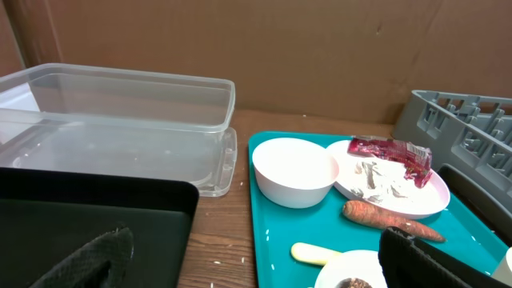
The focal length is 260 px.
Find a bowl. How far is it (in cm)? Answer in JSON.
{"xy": [295, 170], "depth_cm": 39.5}
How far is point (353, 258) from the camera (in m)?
0.236
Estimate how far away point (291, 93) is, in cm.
59.9
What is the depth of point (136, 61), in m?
0.577
